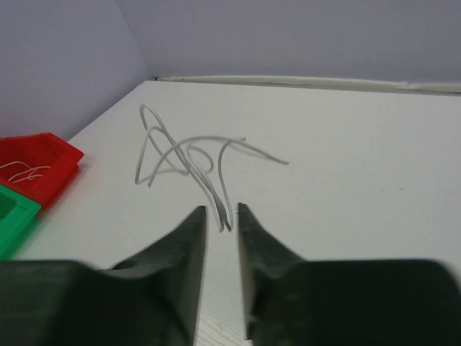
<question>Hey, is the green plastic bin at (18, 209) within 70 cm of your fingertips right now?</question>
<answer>Yes.</answer>
